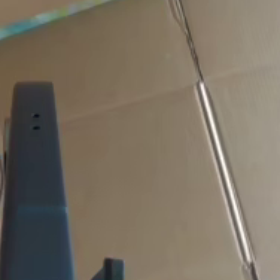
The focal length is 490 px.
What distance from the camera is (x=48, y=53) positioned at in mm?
1028

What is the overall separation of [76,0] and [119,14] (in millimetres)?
105

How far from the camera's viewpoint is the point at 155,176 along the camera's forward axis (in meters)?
1.04

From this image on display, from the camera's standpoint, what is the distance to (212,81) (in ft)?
3.31

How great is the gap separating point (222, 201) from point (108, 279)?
817 millimetres

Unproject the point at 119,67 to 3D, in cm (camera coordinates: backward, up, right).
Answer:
(-101.9, 15.0, -4.6)

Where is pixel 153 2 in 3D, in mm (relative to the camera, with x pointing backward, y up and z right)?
(-1001, 278, 24)

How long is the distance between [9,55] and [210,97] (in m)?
0.43

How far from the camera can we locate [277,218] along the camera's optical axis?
3.354 ft

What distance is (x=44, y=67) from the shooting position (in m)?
1.03

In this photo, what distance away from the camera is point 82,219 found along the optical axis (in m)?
1.06

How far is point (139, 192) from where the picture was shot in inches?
41.07

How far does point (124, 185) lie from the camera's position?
1.04 meters

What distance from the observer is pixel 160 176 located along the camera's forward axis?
1.03 m

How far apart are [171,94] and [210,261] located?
0.35 meters

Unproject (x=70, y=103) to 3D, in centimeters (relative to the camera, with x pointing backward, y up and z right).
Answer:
(-103.7, 7.9, -15.1)

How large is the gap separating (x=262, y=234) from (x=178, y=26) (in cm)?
44.9

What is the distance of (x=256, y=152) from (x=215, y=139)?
82mm

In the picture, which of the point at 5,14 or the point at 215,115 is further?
the point at 215,115
